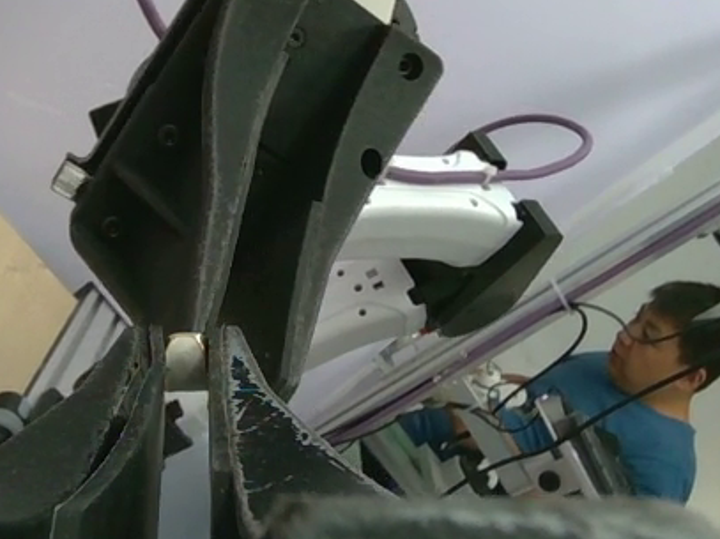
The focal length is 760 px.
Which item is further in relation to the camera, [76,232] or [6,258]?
[6,258]

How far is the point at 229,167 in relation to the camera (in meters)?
0.174

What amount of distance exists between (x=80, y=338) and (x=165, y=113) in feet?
1.996

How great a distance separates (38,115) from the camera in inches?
29.28

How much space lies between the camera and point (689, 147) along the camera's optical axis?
2.896ft

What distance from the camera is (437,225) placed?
46.3 centimetres

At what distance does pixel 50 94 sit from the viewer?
73.8cm

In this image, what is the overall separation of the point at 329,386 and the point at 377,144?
68.5cm

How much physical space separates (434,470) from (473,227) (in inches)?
41.69

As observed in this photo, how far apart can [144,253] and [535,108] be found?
722 mm

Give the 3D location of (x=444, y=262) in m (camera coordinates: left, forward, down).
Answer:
(-0.054, 0.528, -0.006)

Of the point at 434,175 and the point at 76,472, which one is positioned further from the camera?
the point at 434,175

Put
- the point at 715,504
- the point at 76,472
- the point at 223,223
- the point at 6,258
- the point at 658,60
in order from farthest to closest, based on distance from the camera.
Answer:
the point at 715,504 > the point at 658,60 > the point at 6,258 > the point at 223,223 > the point at 76,472

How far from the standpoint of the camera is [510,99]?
0.838 meters

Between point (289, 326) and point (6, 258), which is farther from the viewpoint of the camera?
point (6, 258)

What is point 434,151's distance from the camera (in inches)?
33.62

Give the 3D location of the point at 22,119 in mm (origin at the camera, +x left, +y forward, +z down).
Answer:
(353, 744, -157)

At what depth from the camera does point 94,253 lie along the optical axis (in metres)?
0.193

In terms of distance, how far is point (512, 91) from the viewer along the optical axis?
0.834 metres

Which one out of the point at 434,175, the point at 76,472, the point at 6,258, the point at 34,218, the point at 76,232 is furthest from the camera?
the point at 34,218

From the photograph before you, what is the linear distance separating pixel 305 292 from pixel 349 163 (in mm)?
45

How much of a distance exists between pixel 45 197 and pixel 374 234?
19.19 inches

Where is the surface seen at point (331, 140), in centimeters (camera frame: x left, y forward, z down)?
(0.8, 21.0, -3.6)
